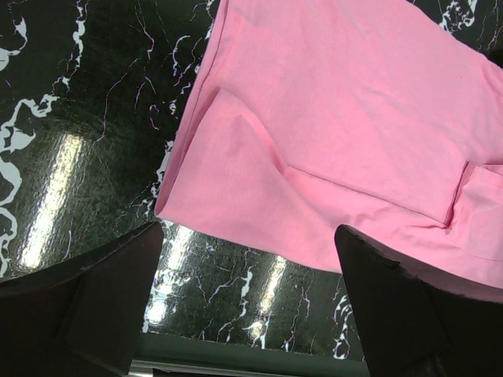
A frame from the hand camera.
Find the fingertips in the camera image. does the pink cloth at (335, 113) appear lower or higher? Higher.
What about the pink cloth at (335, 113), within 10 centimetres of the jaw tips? No.
